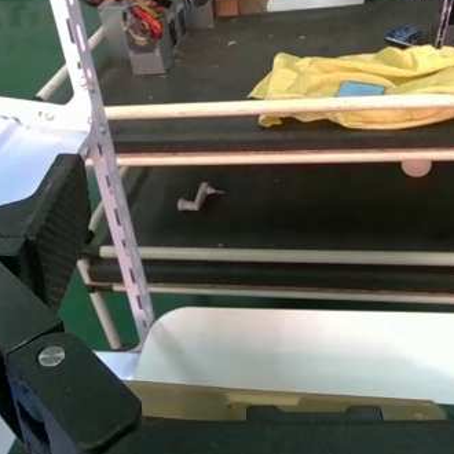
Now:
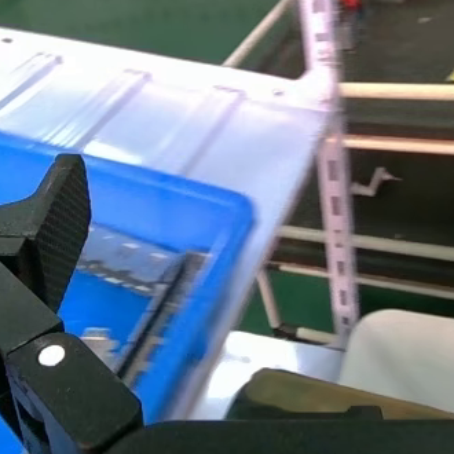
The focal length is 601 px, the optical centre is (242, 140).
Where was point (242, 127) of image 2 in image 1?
[14, 151]
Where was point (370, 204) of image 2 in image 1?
[196, 217]
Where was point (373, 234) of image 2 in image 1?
[198, 245]
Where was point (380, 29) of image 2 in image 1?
[191, 53]
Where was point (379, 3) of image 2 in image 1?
[192, 29]
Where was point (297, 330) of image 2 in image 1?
hidden
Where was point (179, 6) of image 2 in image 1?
[19, 36]
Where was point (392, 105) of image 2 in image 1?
[195, 122]
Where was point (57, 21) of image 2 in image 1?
out of view
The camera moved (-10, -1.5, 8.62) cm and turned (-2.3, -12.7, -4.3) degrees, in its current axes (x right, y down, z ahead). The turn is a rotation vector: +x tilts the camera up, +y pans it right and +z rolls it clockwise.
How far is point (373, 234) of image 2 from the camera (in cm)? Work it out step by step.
Match in image 1: (198, 245)
Lens distortion: small
With the camera's turn undone = (198, 245) rotated by (2.3, 12.7, 4.3) degrees = (325, 222)
Parallax in x = 325 - 373 = -48 px
Pixels from centre = 325 - 242 = 83 px
Depth = (focal length × move right - pixels from centre × move ahead) / parallax = (601 × (-10) - 83 × 8.62) / (-48) = (-6010 - 715.46) / (-48) = -6725.46 / (-48) = 140.1 cm
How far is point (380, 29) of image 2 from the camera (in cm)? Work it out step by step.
Match in image 1: (191, 53)
Lens distortion: small
With the camera's turn undone = (191, 53) rotated by (2.3, 12.7, 4.3) degrees = (333, 29)
Parallax in x = 333 - 380 = -47 px
Pixels from centre = 333 - 242 = 91 px
Depth = (focal length × move right - pixels from centre × move ahead) / parallax = (601 × (-10) - 91 × 8.62) / (-47) = (-6010 - 784.42) / (-47) = -6794.42 / (-47) = 144.6 cm
